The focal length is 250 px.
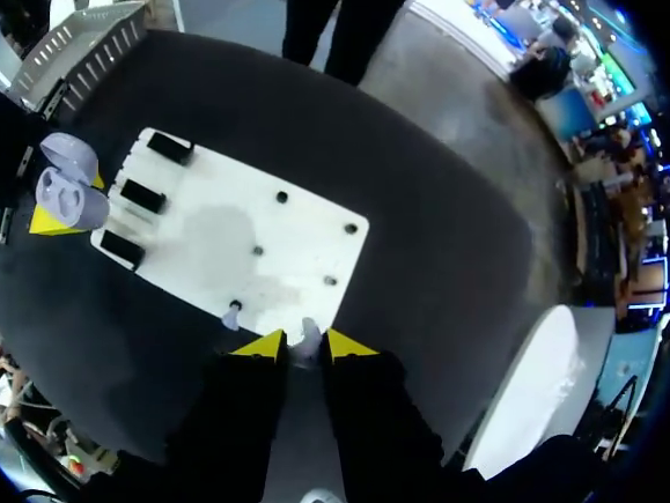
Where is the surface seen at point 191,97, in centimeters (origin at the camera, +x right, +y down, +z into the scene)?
(-17.5, -19.2, 22.1)

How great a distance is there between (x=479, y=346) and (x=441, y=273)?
147mm

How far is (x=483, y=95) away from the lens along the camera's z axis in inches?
54.13

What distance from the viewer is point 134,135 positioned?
0.200 metres

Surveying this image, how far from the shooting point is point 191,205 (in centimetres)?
21.8

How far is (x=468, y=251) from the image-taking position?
0.311 m

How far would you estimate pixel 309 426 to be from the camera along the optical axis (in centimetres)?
24.3

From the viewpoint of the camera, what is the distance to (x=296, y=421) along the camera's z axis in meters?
0.239

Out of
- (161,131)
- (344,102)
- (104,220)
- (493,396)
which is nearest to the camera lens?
(104,220)

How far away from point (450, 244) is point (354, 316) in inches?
6.31

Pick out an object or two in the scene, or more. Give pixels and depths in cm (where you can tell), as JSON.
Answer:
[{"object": "small pale earbud", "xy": [304, 339]}, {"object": "white rectangular board", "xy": [208, 222], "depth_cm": 22.2}]

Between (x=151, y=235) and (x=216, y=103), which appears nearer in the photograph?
(x=151, y=235)

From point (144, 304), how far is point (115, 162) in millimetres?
178

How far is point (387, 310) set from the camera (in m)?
0.275

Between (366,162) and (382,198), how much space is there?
4.7 cm

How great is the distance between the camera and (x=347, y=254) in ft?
0.852

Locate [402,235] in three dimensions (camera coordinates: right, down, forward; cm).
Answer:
(8.0, -1.9, 28.5)

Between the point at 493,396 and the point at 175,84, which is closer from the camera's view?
the point at 175,84
